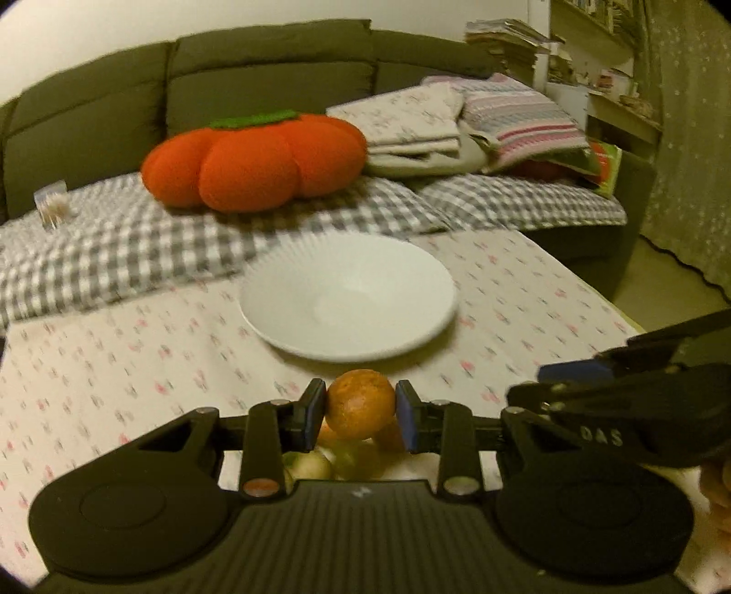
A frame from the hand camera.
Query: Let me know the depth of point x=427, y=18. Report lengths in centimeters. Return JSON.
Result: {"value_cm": 94.4}
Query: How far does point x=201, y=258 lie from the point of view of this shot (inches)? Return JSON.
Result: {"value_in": 15.3}
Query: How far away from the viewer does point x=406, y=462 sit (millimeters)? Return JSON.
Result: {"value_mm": 223}
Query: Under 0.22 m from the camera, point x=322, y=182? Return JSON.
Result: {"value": false}
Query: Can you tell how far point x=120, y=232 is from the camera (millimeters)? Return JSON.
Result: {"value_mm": 375}
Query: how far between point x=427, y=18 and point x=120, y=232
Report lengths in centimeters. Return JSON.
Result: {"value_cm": 130.4}
